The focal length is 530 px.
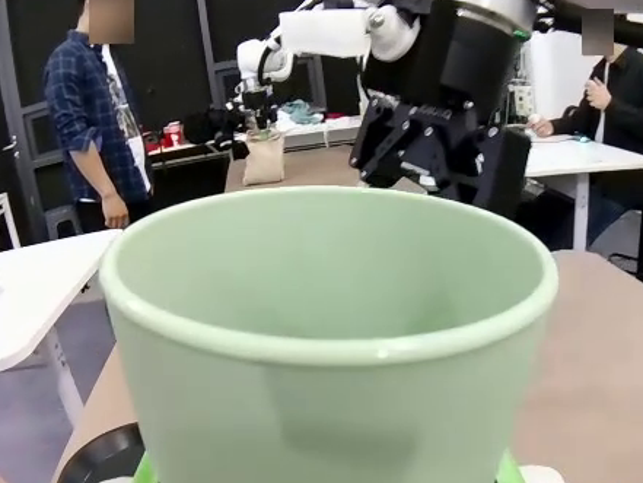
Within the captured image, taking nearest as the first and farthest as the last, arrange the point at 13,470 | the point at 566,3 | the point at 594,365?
the point at 566,3 → the point at 594,365 → the point at 13,470

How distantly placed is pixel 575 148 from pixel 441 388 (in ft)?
6.95

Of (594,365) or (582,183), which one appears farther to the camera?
(582,183)

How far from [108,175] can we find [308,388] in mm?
1959

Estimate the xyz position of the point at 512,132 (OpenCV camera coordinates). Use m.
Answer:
(0.108, -0.063, 0.283)

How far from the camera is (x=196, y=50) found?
423.2 centimetres

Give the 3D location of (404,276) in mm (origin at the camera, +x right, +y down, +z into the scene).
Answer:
(21, 9, 129)

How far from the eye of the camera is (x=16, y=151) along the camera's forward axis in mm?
4348

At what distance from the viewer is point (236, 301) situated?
0.421 feet

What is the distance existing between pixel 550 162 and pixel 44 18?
4387 mm

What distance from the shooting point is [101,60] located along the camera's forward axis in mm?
1781

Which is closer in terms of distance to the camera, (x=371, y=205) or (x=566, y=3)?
(x=371, y=205)

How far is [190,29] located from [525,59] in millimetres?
2949

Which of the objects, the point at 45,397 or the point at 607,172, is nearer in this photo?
the point at 607,172

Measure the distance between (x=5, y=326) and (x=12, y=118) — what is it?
14.795 ft

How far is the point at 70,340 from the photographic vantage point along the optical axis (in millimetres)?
2669

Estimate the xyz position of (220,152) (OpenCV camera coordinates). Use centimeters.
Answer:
(-73.6, -65.8, 380.1)

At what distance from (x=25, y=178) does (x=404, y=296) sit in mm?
5159

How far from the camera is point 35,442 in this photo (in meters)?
1.81

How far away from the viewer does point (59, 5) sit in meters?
4.00

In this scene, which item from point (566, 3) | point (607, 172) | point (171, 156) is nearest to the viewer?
point (566, 3)

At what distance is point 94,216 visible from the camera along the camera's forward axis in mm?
1869

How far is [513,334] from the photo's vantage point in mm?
68
